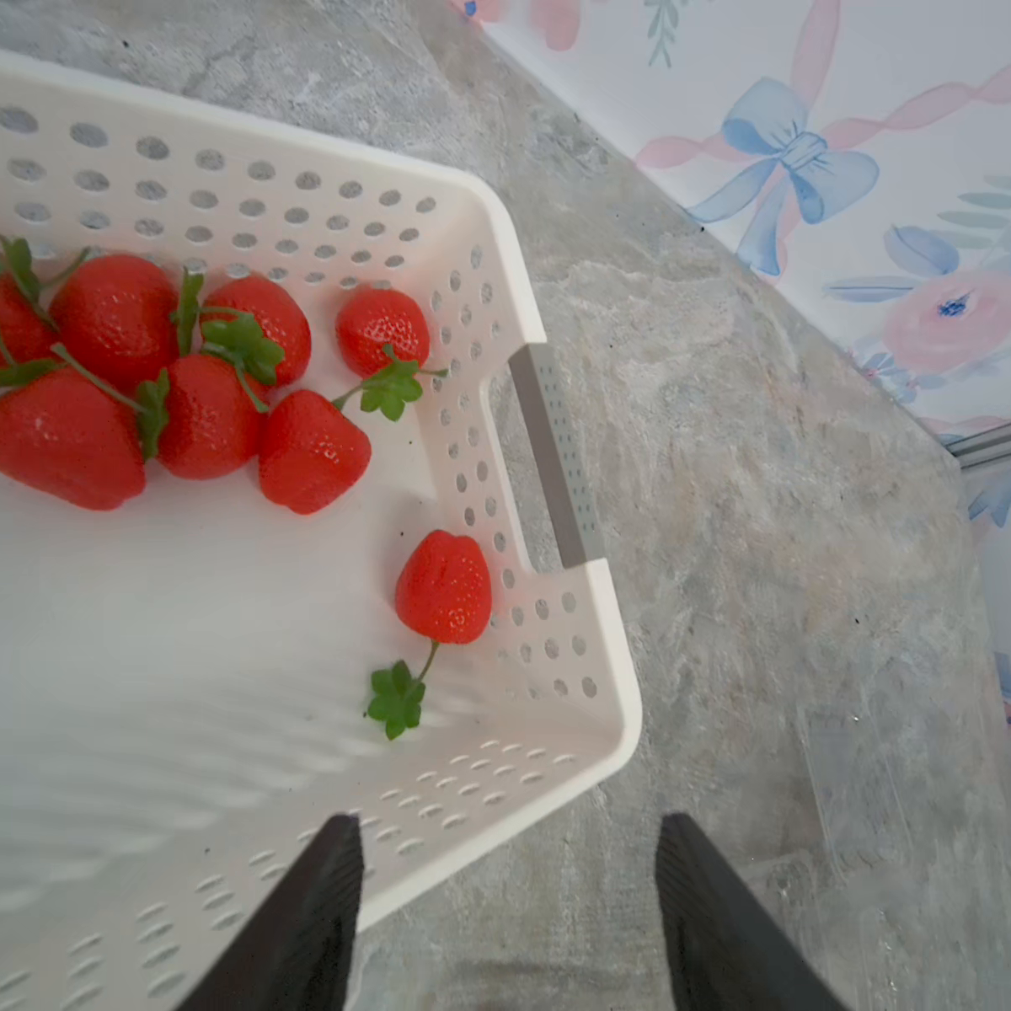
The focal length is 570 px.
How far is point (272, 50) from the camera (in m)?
0.28
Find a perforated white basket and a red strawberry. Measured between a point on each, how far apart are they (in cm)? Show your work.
Perforated white basket: pixel (45, 735), depth: about 17.1 cm
Red strawberry: pixel (382, 318), depth: about 23.5 cm
Offset in the image plane: about 16.5 cm
Depth offset = 23.5 - 17.1 = 6.4 cm
Distance = sqrt(offset in the image plane^2 + depth offset^2) = sqrt(16.5^2 + 6.4^2) = 17.7 cm
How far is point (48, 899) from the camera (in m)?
0.16
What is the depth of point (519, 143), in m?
0.37
